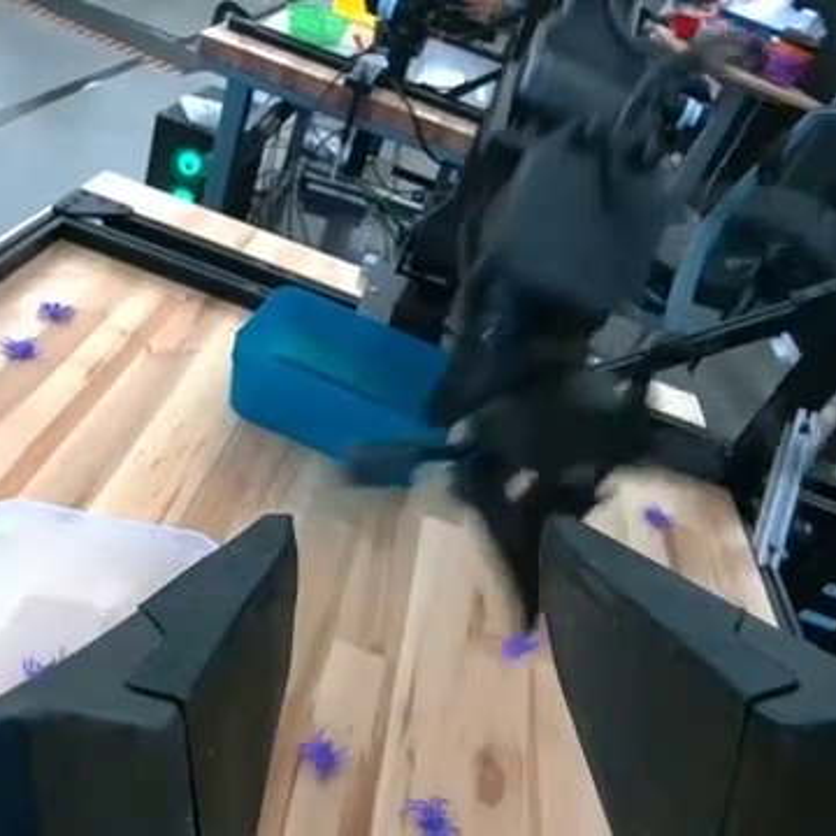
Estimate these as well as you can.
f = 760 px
How far forward is the purple spider near column 319, row 753, measured from the fingertips along where the gripper points? (in centimetres) No need to be exact.
23

pointing at the purple spider near column 319, row 753: required horizontal and vertical move
(in centimetres) No need to be exact.
3 left, then 25 down

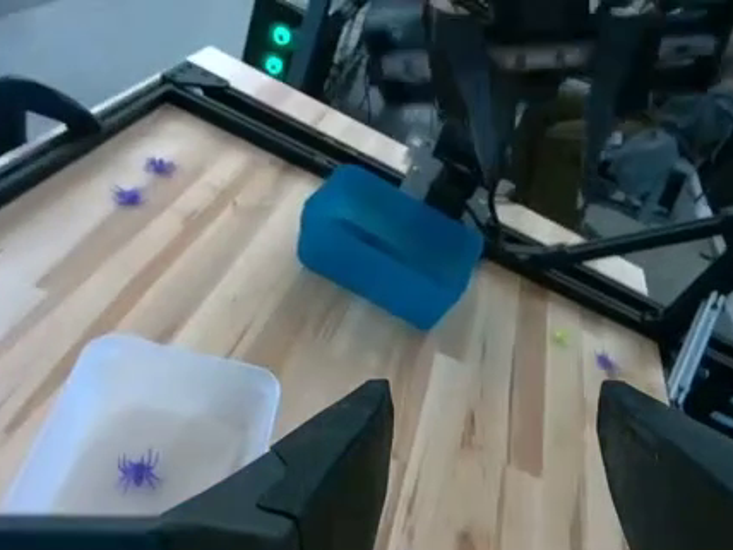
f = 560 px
How far forward is the purple spider near column 136, row 470, measured from the fingertips along where the gripper points? (in centimetres) No need to be exact.
22

pointing at the purple spider near column 136, row 470: required horizontal and vertical move
(in centimetres) No need to be exact.
23 left, then 17 down

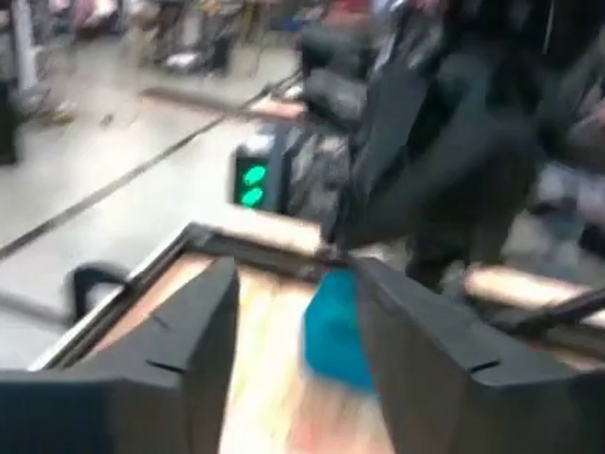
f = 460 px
How far forward is the teal bin near column 334, row 356, measured from the fingertips along where the gripper points? (in centimetres) No need to be exact.
33

pointing at the teal bin near column 334, row 356: required horizontal and vertical move
(in centimetres) No need to be exact.
7 right, then 28 down

